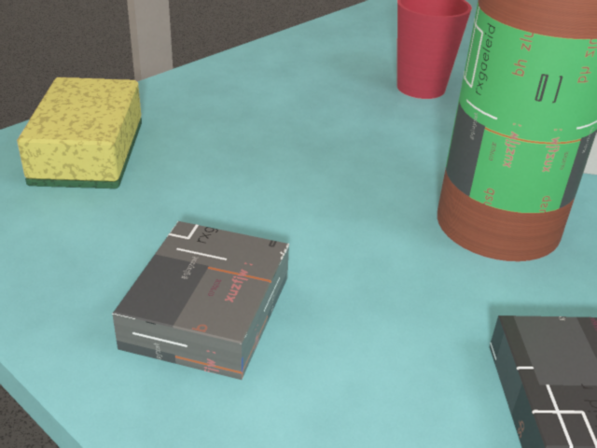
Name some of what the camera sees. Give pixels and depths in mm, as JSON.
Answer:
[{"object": "box", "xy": [203, 300], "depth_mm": 390}]

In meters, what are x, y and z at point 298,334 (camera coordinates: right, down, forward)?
(0.000, 0.064, 0.413)

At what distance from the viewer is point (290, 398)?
0.38 meters

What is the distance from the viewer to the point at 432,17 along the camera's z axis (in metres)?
0.61

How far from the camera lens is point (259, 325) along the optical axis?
15.70 inches

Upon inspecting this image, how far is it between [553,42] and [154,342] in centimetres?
27.0

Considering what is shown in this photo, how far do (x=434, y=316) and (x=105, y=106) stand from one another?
0.966 ft

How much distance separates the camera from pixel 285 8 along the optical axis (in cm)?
357.0

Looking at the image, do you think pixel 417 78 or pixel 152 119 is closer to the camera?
pixel 152 119

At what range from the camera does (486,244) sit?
47.3 centimetres

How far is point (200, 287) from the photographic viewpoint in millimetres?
398

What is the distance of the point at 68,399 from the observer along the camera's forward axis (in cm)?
36.7

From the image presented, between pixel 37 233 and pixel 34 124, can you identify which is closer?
pixel 37 233

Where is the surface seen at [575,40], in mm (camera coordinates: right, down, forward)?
(150, -99, 385)

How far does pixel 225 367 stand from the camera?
0.38m

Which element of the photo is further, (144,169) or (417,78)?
(417,78)

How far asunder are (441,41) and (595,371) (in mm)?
356

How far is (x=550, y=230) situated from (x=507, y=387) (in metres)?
0.13
